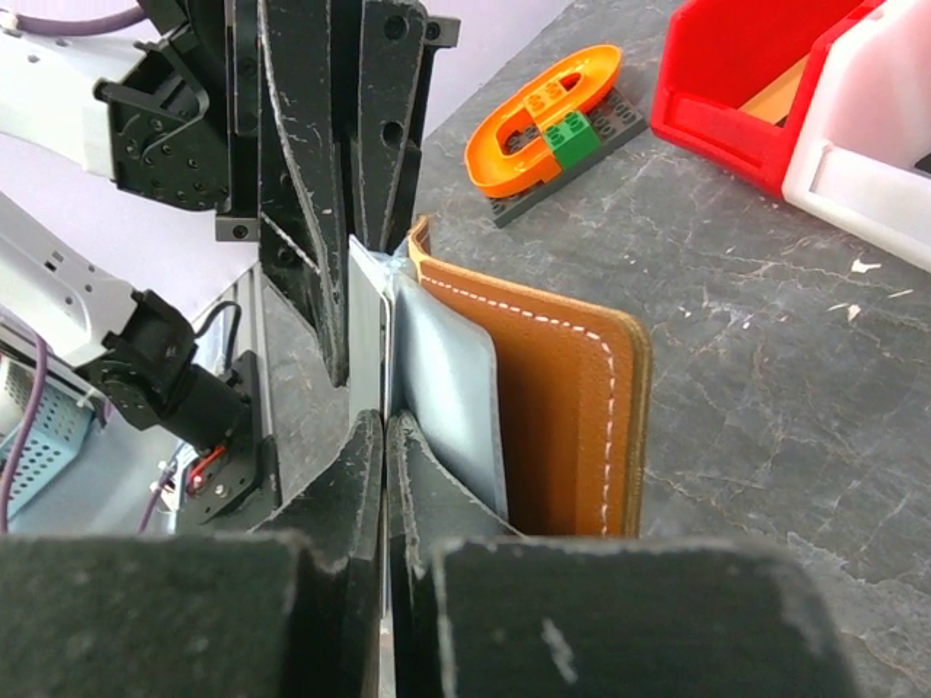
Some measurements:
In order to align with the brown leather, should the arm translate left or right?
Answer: Easy: right.
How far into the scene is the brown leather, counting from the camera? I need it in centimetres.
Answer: It's about 10.4 cm away.
